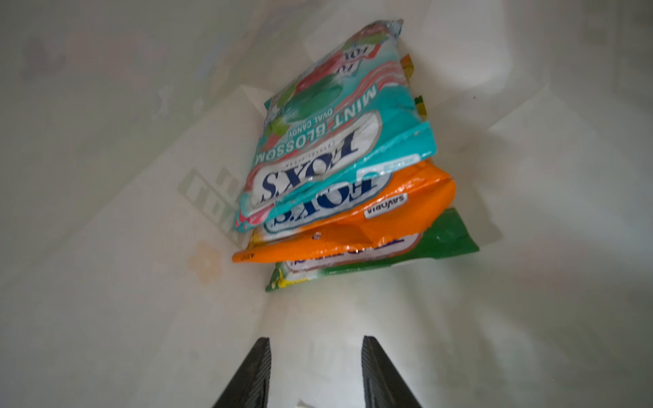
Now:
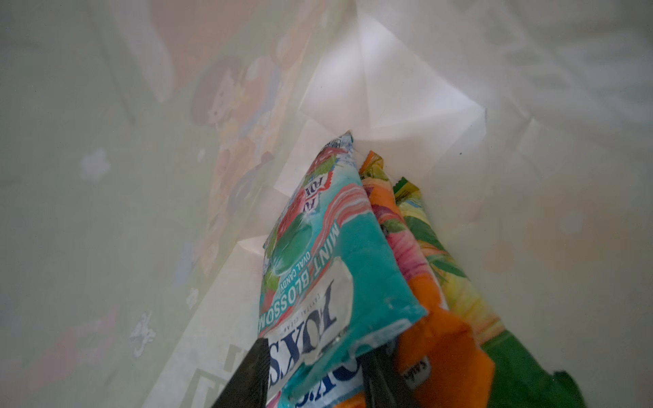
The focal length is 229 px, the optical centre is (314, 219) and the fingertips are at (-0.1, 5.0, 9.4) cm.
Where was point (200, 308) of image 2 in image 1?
[200, 122]
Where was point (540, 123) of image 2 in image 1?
[547, 93]
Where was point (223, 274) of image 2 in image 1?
[225, 106]
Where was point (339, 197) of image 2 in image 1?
[384, 67]
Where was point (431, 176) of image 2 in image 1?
[442, 107]
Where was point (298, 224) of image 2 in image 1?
[326, 83]
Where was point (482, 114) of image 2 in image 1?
[508, 70]
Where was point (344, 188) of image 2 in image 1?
[390, 61]
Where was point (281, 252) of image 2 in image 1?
[298, 104]
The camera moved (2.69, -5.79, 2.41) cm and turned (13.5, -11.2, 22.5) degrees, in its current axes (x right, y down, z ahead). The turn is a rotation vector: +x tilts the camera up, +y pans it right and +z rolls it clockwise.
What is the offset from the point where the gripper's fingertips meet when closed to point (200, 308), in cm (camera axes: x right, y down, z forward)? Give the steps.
Match in image 1: (200, 122)
Lens distortion: small, but non-square pixels can throw off triangulation
Estimated depth ≈ 18.2 cm
Right of the camera ≈ -9.0 cm
Down from the camera ≈ 6.5 cm
From the fingertips = (right, down, depth) - fingertips = (-9.0, 6.5, 18.2) - (-0.1, 5.0, 9.4) = (-8.9, 1.5, 8.8) cm
Between the fingers? no
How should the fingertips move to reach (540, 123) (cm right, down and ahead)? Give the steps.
Match in image 1: (547, 93)
Lens distortion: small
Without the rotation = (547, 93) rotated by (-13.5, 11.2, -22.5) degrees = (544, 48)
Parallax in y = 48 - 123 = -75 px
Pixels from centre = 48 - 219 = -171 px
Depth = (focal length · move down - pixels from centre · move ahead) / parallax = (229 · (-5.79) - (-171) · 2.41) / (-75) = (-1325.91 - (-412.11)) / (-75) = -913.8 / (-75) = 12.2 cm
Right of the camera ≈ 12.0 cm
Down from the camera ≈ -4.8 cm
From the fingertips = (right, down, depth) - fingertips = (12.0, -4.8, 12.2) - (-0.1, 5.0, 9.4) = (12.1, -9.8, 2.8) cm
Between the fingers? no
